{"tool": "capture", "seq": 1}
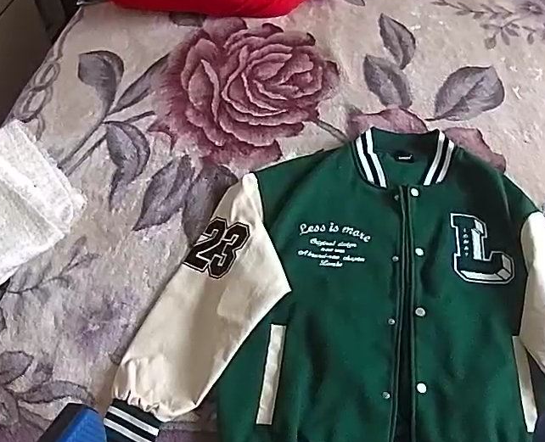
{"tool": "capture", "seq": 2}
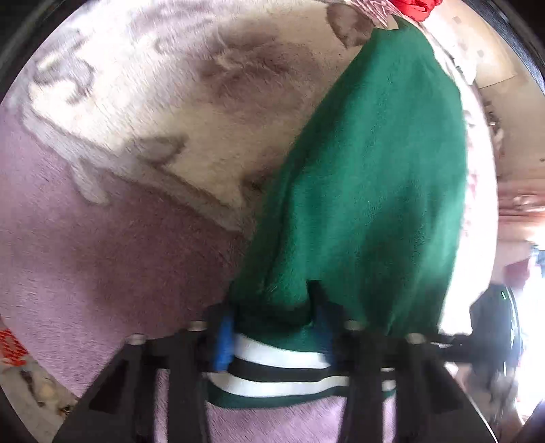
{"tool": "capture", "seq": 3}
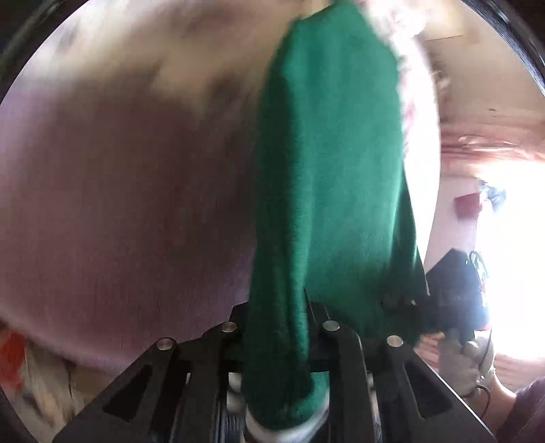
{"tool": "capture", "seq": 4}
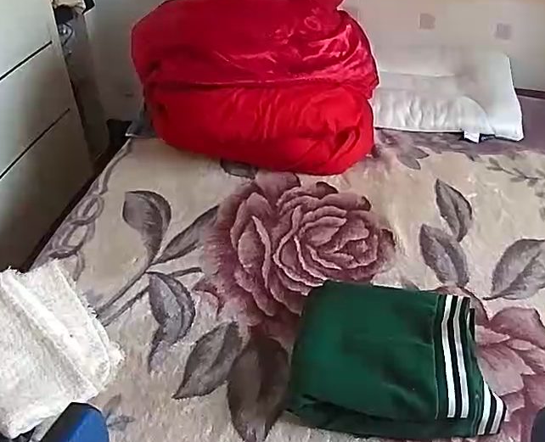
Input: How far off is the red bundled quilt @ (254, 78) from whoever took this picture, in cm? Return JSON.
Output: {"estimate_cm": 124}
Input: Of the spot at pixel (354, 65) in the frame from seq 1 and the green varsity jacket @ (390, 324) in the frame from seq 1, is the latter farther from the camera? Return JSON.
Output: {"estimate": false}
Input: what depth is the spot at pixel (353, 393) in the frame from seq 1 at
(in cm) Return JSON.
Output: {"estimate_cm": 73}
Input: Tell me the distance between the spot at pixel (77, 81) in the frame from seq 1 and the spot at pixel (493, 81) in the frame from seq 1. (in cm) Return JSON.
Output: {"estimate_cm": 103}
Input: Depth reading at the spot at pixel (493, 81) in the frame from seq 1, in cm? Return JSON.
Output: {"estimate_cm": 113}
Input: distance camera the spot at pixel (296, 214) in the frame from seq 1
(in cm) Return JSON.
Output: {"estimate_cm": 92}
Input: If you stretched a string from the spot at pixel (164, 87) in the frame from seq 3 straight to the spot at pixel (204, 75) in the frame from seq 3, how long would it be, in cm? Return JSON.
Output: {"estimate_cm": 4}
